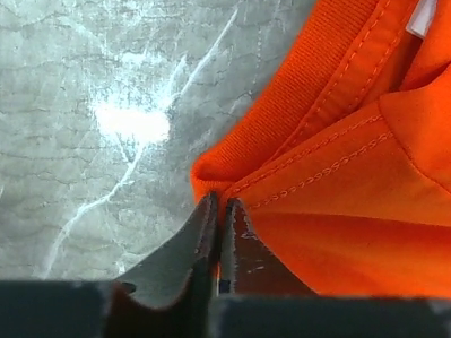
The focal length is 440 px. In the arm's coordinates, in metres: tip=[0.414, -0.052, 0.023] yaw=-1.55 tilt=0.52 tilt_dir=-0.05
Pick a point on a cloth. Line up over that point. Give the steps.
Cloth: at (218, 205)
Spot straight below the gripper: (225, 193)
Error right in the picture ≈ -0.002 m
Error up in the picture ≈ 0.006 m, after correcting for the viewing angle (in raw pixels, the point is below the landing spot)
Picture right, in the arm's axes = (cos(yaw), sin(yaw)) = (cos(-1.55), sin(-1.55)) = (0.021, -1.000)
Picture up, in the arm's axes = (-sin(yaw), cos(yaw)) = (1.000, 0.021)
Move = error right · picture right + error up · picture up = -0.002 · (0.021, -1.000) + 0.006 · (1.000, 0.021) = (0.006, 0.002) m
Goal = tip + move = (0.414, -0.052) + (0.006, 0.002) = (0.420, -0.050) m
Distance to move = √(0.006² + 0.002²) = 0.006 m
Lined up already (within 0.02 m)? 0.006 < 0.02, so yes
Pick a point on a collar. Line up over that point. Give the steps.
Collar: at (357, 40)
Spot straight below the gripper: (225, 193)
Error right in the picture ≈ 0.040 m
Error up in the picture ≈ 0.054 m
Picture right, in the arm's axes = (cos(yaw), sin(yaw)) = (cos(-1.55), sin(-1.55)) = (0.021, -1.000)
Picture up, in the arm's axes = (-sin(yaw), cos(yaw)) = (1.000, 0.021)
Move = error right · picture right + error up · picture up = 0.040 · (0.021, -1.000) + 0.054 · (1.000, 0.021) = (0.055, -0.039) m
Goal = tip + move = (0.414, -0.052) + (0.055, -0.039) = (0.469, -0.091) m
Distance to move = √(0.055² + (-0.039)²) = 0.067 m
Lined up already (within 0.02 m)? 0.067 ≥ 0.02, so no
